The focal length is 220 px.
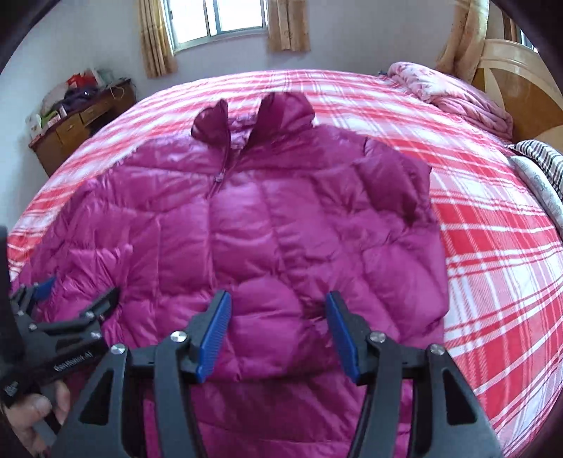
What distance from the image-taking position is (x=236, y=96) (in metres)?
0.52

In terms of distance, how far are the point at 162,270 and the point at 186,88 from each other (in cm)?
109.0

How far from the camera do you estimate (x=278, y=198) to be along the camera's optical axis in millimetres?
169

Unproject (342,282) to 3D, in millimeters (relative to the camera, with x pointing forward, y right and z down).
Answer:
(128, 42, 26)

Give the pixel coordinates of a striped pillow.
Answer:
(542, 159)

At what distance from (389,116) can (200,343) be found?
1.692ft

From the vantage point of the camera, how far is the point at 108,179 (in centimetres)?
20.1

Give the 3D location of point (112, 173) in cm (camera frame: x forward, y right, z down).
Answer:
(21.0, -20.8, -8.6)

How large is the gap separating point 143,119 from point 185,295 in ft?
2.27

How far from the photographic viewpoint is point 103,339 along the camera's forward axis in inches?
4.04

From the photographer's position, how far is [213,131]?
0.25m

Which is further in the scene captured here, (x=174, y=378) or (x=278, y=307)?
(x=278, y=307)

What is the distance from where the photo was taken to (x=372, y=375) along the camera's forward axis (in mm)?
59

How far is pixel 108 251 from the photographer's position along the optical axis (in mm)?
155

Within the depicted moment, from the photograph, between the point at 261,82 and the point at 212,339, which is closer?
the point at 212,339

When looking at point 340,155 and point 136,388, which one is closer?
point 136,388

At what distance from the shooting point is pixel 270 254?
0.14 metres

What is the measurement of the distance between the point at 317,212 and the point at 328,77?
0.88 metres

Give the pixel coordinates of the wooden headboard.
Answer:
[510,81]
